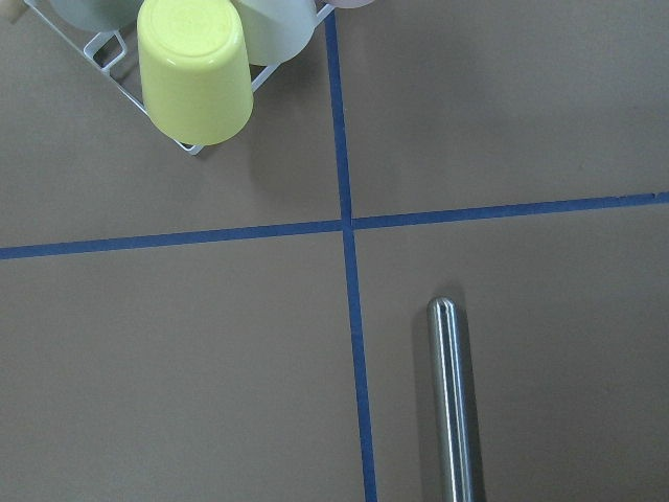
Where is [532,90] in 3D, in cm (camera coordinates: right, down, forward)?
(17.2, -14.2, 42.3)

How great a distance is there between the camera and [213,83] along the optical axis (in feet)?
0.93

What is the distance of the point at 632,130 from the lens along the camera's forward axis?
42.0cm

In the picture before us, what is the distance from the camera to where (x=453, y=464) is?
0.39 meters

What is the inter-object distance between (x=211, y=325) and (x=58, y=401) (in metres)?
0.15

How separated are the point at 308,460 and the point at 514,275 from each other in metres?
0.23

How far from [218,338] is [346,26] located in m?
0.29

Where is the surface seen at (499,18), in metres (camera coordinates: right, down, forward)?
(0.144, -0.207, 0.427)

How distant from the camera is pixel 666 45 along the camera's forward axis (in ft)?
1.39

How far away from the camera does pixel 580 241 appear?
415 millimetres

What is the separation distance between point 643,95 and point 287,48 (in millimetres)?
314

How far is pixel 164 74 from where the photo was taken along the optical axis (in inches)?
10.85

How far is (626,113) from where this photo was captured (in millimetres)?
421

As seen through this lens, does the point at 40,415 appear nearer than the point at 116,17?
No

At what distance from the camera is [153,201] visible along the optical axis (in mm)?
422

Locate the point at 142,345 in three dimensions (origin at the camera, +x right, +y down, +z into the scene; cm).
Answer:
(-16.4, 7.8, 41.5)

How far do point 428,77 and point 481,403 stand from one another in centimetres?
28.3

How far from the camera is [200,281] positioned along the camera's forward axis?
1.369 ft

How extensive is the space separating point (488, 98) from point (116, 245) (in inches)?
13.66

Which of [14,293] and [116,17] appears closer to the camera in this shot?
[116,17]

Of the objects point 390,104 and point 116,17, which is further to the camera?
point 390,104
